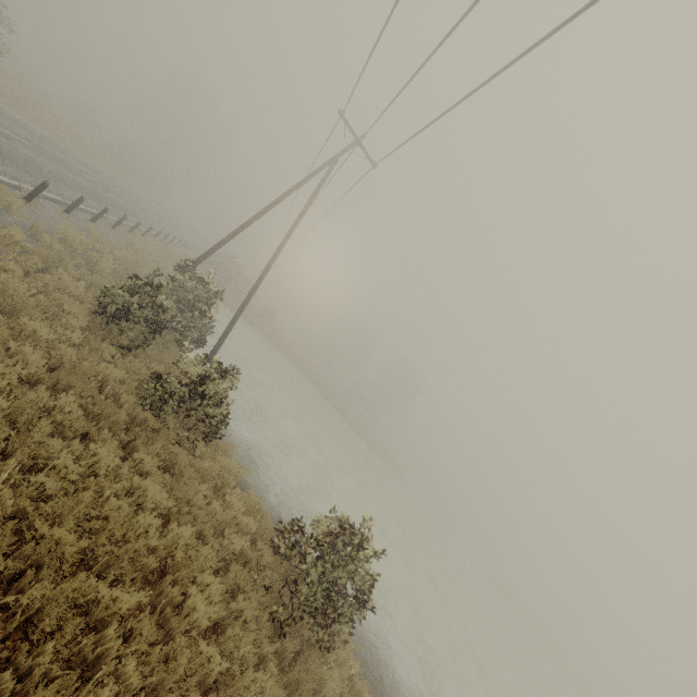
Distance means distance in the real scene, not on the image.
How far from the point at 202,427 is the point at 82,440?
11.6ft

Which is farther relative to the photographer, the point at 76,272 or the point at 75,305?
the point at 76,272

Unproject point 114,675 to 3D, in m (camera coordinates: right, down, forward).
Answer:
(-2.73, 3.82, 4.07)

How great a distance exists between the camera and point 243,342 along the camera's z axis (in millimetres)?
28625

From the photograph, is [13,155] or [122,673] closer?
[122,673]

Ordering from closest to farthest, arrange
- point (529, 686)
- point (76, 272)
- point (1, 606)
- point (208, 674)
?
1. point (1, 606)
2. point (208, 674)
3. point (76, 272)
4. point (529, 686)

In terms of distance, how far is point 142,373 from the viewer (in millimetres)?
9453

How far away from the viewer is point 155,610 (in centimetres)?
526

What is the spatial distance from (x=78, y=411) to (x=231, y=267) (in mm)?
33605

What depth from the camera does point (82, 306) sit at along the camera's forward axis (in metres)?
9.11

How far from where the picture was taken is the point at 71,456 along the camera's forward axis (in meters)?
5.28

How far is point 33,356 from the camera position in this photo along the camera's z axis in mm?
6141

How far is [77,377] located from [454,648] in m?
19.7

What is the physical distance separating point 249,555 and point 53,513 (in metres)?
4.21

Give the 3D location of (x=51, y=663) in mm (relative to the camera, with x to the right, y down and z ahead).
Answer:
(-3265, 3469, 3834)

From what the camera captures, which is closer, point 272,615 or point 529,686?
point 272,615

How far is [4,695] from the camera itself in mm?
3244

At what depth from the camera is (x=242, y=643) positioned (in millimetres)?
5707

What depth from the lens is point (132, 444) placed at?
7.36 meters

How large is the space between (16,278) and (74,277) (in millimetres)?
3812

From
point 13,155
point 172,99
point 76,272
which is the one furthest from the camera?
point 172,99
